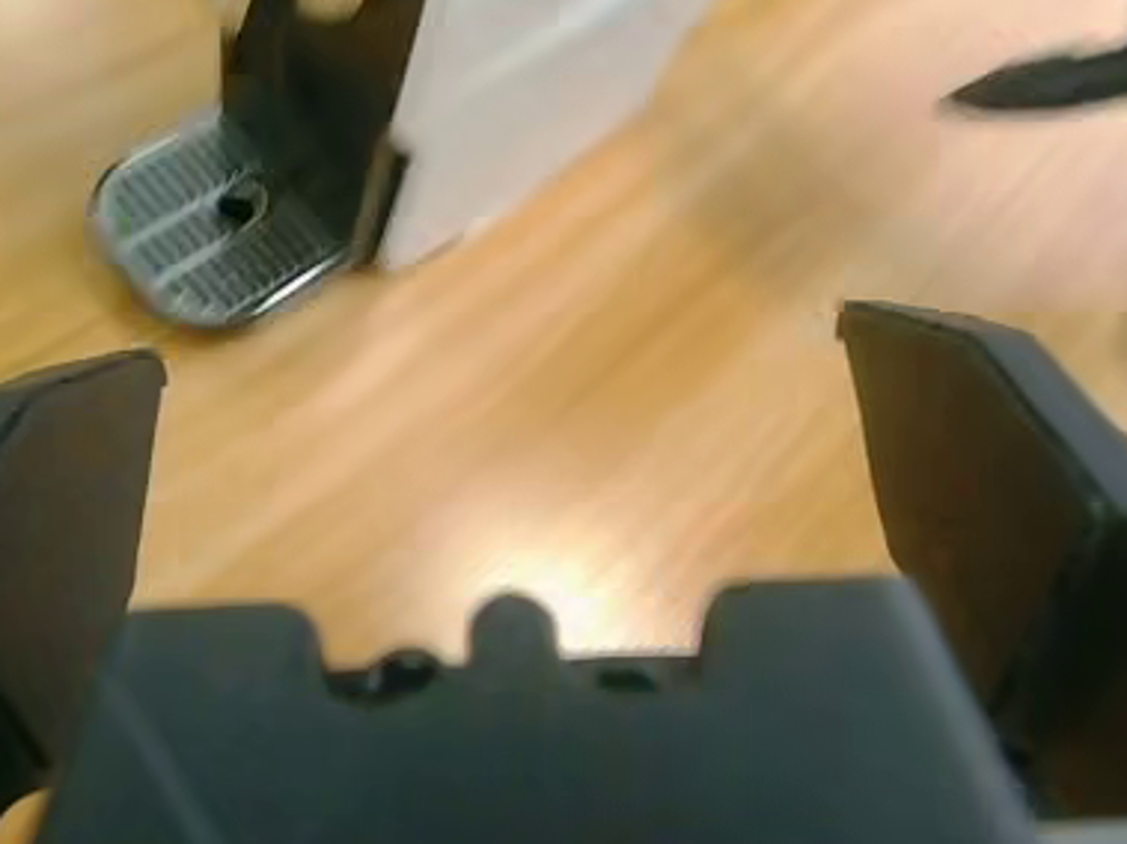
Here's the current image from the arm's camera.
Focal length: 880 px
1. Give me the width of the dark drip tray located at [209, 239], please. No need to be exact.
around 9 centimetres
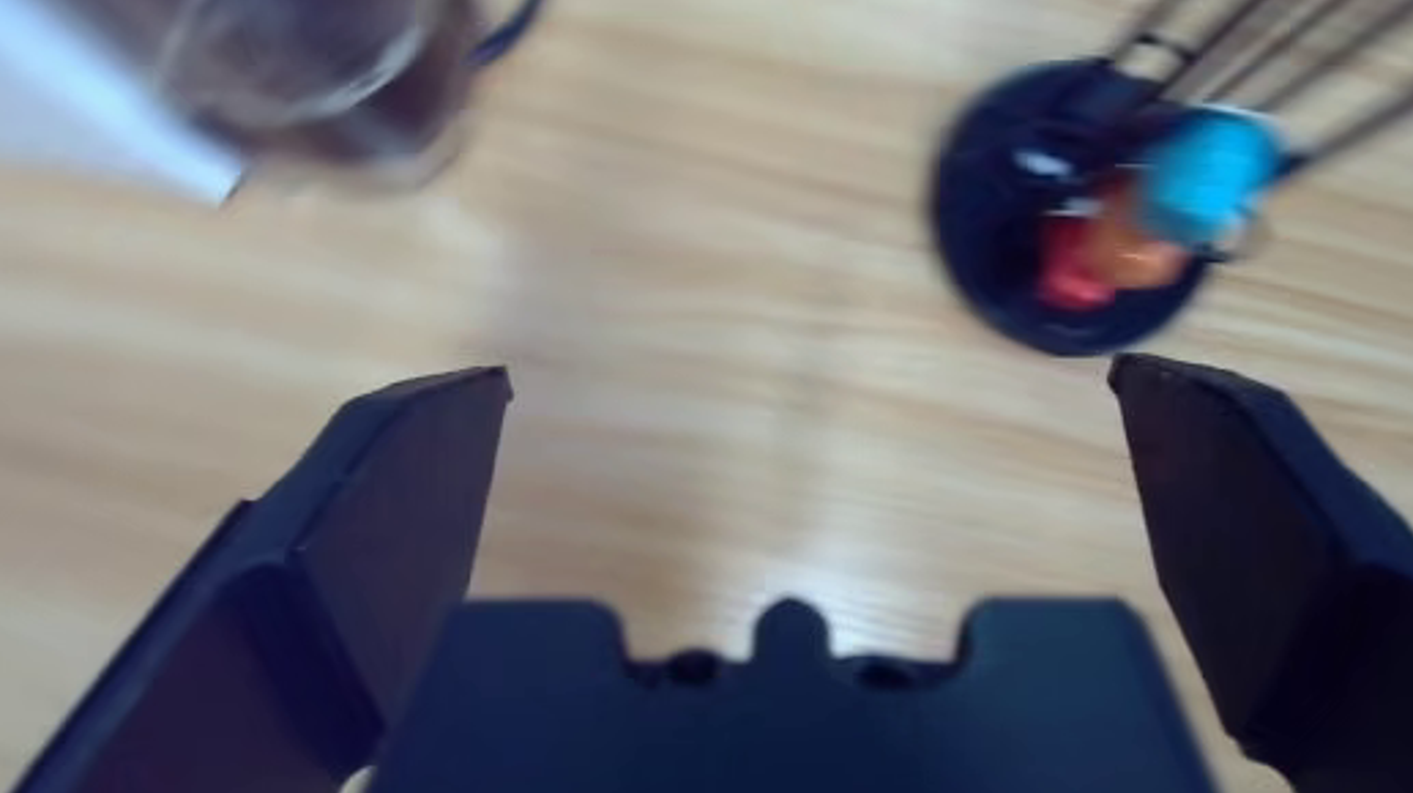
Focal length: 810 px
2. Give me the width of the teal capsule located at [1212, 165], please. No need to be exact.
around 3 centimetres
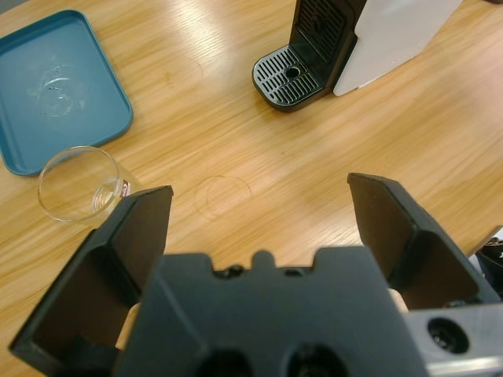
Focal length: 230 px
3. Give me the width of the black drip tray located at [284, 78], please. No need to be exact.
around 7 centimetres
